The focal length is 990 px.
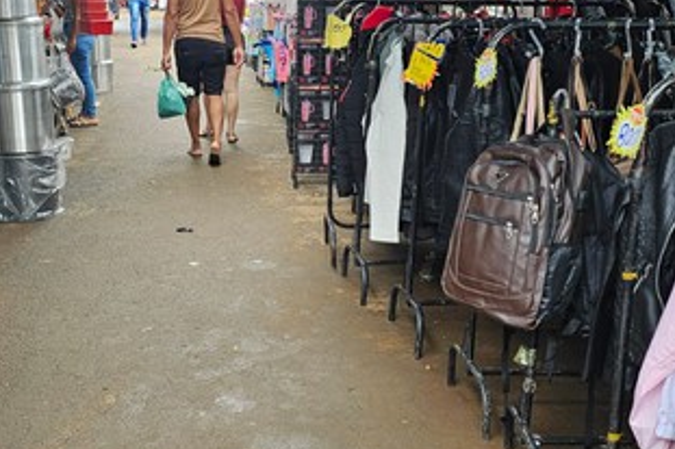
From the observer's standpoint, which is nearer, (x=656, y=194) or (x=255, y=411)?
(x=656, y=194)

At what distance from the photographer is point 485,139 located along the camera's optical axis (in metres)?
4.48

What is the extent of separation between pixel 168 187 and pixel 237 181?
63 cm

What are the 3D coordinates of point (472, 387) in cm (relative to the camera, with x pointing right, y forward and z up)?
(62, 461, -75)

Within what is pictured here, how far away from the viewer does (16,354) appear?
16.0 feet

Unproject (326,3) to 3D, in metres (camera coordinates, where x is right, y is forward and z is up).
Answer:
(-0.09, 7.90, 1.79)

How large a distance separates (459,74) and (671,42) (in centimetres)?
103

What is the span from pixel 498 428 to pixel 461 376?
53 cm

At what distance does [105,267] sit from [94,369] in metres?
1.63

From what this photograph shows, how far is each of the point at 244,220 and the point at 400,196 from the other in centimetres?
264

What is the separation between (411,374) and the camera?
474cm

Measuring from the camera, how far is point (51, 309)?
5.52 metres

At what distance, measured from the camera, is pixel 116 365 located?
15.7 ft

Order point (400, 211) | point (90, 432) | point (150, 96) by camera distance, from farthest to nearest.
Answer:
point (150, 96), point (400, 211), point (90, 432)

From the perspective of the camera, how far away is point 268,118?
39.6 feet

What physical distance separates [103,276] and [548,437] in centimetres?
319

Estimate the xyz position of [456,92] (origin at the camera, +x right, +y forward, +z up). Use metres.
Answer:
(0.55, 4.58, 0.62)

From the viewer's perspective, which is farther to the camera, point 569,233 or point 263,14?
point 263,14

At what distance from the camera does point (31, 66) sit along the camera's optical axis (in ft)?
23.0

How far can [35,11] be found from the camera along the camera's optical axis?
7.04 meters

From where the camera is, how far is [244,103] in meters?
13.3

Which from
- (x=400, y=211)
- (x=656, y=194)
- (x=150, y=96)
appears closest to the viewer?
(x=656, y=194)

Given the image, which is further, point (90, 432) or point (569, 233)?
point (90, 432)
